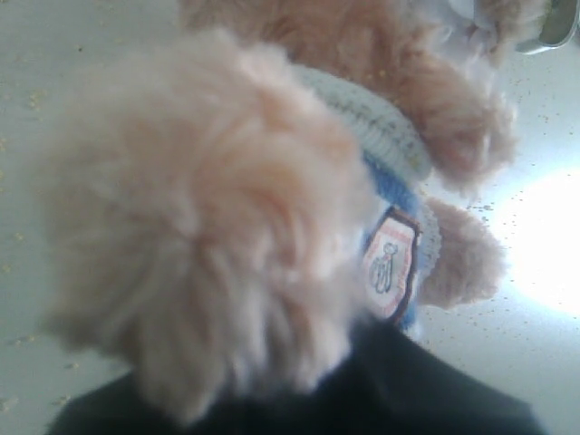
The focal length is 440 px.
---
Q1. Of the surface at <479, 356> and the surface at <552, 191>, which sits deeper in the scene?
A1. surface at <552, 191>

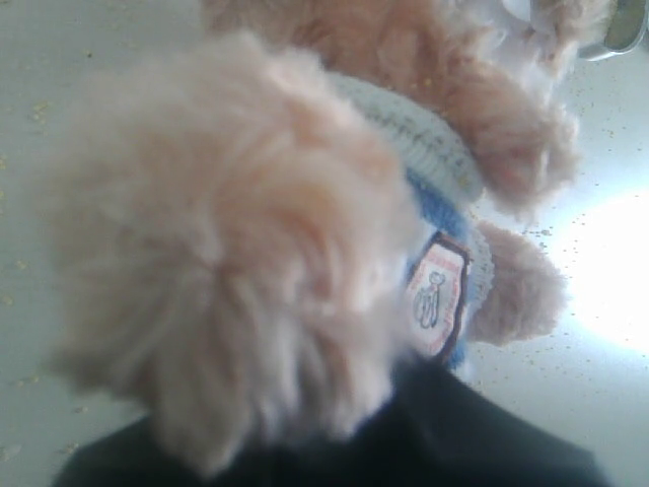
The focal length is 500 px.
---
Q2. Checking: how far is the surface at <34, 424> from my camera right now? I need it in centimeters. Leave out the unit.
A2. 17.0

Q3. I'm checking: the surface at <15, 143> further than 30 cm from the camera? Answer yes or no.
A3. No

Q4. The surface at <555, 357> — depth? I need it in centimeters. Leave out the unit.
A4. 36.7

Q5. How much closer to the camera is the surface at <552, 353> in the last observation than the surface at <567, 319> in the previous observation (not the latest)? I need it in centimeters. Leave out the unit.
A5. 7.6

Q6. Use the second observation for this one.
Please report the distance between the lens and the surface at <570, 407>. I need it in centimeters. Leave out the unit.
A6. 37.7

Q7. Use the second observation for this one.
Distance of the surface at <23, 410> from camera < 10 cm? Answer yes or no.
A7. No

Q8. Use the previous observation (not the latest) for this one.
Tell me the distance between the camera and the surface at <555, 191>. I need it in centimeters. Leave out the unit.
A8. 43.9

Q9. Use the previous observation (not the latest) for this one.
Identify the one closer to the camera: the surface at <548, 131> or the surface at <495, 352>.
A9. surface at <495, 352>

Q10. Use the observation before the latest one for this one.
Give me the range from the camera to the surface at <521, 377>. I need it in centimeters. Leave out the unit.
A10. 38.7

